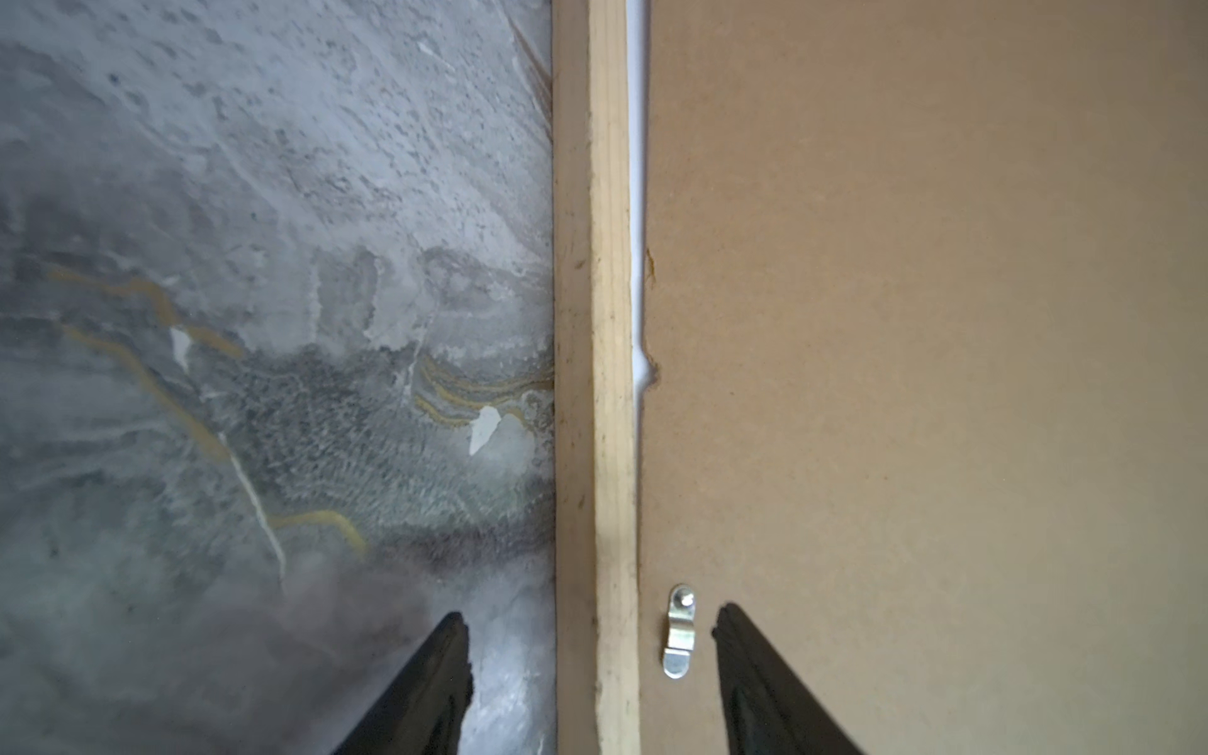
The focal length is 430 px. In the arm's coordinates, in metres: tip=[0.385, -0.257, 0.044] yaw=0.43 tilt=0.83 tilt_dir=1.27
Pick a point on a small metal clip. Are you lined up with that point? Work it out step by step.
Small metal clip: pixel (681, 606)
Spot straight below the gripper: (522, 594)
Gap right in the image ≈ 0.057 m
Gap up in the image ≈ -0.013 m
Image right, in the arm's axes = (cos(yaw), sin(yaw)) = (cos(0.43), sin(0.43)) = (0.909, 0.417)
Image up, in the arm's axes = (-sin(yaw), cos(yaw)) = (-0.417, 0.909)
Move = gap right * image right + gap up * image up = 0.057 * (0.909, 0.417) + (-0.013) * (-0.417, 0.909) = (0.057, 0.012) m
Goal = tip + move = (0.385, -0.257) + (0.057, 0.012) = (0.442, -0.245) m
Distance to move = sqrt(0.057^2 + 0.012^2) = 0.058 m
Lined up (within 0.02 m)? 0.058 >= 0.02, so no
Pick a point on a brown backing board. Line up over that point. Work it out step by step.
Brown backing board: pixel (925, 407)
Spot straight below the gripper: (522, 594)
Gap right in the image ≈ 0.156 m
Gap up in the image ≈ 0.053 m
Image right, in the arm's axes = (cos(yaw), sin(yaw)) = (cos(0.43), sin(0.43)) = (0.909, 0.417)
Image up, in the arm's axes = (-sin(yaw), cos(yaw)) = (-0.417, 0.909)
Move = gap right * image right + gap up * image up = 0.156 * (0.909, 0.417) + 0.053 * (-0.417, 0.909) = (0.120, 0.113) m
Goal = tip + move = (0.385, -0.257) + (0.120, 0.113) = (0.505, -0.144) m
Distance to move = sqrt(0.120^2 + 0.113^2) = 0.165 m
Already lined up (within 0.02 m)? 0.165 >= 0.02, so no
